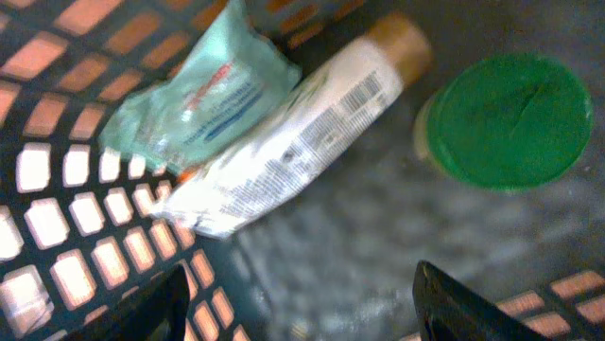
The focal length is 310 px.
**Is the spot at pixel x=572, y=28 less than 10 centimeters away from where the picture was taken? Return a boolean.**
False

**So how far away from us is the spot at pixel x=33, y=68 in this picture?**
Depth: 13.8 centimeters.

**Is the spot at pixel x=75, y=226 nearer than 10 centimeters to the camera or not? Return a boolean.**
False

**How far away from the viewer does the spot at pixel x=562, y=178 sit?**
Maybe 21.4 centimeters.

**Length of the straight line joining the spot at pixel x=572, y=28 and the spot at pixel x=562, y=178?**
Straight line: 10.2 centimeters.

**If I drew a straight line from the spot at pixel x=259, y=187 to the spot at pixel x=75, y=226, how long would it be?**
About 11.0 centimeters, straight-line.

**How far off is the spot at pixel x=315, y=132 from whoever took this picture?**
19.4 centimeters.

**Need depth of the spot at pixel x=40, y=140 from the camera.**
The depth is 16.4 centimeters.

